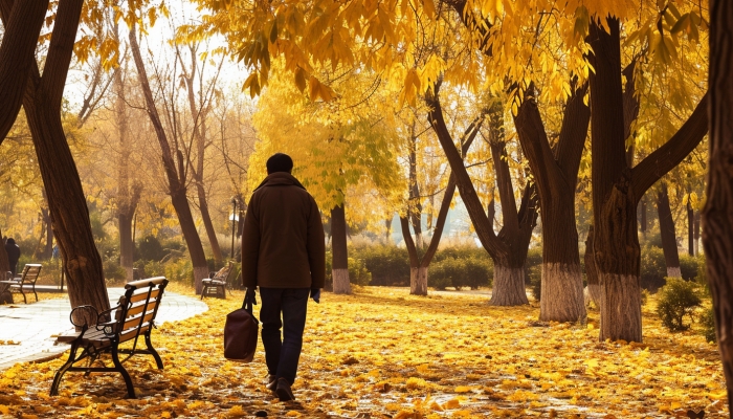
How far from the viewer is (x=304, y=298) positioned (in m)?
7.47

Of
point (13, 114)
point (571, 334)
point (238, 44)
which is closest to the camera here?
point (13, 114)

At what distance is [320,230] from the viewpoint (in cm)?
752

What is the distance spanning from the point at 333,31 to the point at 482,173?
97.5 feet

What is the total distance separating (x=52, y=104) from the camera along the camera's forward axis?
940 centimetres

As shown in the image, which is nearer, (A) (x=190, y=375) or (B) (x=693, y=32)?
(B) (x=693, y=32)

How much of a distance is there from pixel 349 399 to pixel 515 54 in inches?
196

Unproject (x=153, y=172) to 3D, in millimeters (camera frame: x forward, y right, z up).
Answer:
(33375, -8121, 1417)

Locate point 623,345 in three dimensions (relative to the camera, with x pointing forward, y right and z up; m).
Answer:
(11.73, 3.44, -1.82)

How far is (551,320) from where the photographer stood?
51.3 feet

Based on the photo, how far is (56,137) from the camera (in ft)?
30.8

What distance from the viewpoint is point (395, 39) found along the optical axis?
280 inches

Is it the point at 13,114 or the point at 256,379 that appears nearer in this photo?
the point at 13,114

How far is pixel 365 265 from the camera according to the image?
132 ft

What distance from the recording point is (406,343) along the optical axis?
41.3 ft

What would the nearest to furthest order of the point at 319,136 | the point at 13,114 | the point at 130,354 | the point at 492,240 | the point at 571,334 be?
the point at 13,114 → the point at 130,354 → the point at 571,334 → the point at 492,240 → the point at 319,136

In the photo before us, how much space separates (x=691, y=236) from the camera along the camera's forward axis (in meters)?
37.7

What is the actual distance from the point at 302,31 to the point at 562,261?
997 centimetres

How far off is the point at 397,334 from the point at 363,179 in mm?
13604

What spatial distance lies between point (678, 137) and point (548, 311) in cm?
533

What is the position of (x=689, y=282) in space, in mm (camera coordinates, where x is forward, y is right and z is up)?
(14883, 5490, -1237)

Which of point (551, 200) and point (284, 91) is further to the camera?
point (284, 91)

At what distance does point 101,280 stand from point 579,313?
8949 mm
